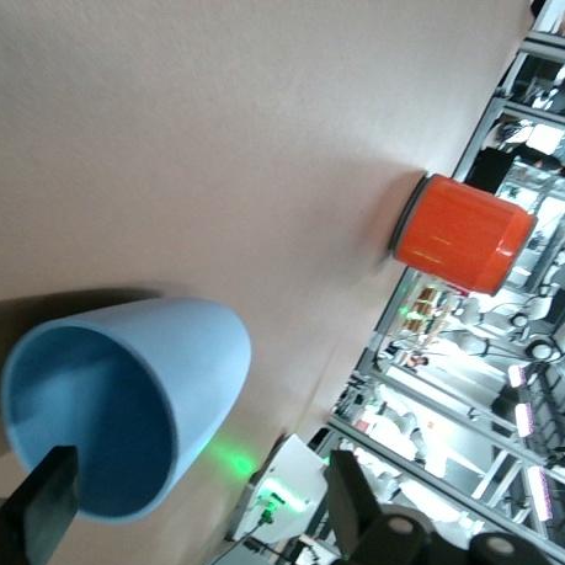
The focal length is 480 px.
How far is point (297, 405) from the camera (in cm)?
85.8
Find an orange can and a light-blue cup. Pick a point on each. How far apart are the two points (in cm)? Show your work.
Orange can: pixel (460, 234), depth ≈ 84.1 cm
Light-blue cup: pixel (136, 382), depth ≈ 23.1 cm
Offset in the image plane ≈ 47.6 cm
Depth offset = 84.1 − 23.1 = 61.0 cm
Distance = √(offset in the image plane² + depth offset²) = √(47.6² + 61.0²) = 77.4 cm
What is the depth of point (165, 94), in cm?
18.7
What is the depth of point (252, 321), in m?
0.41
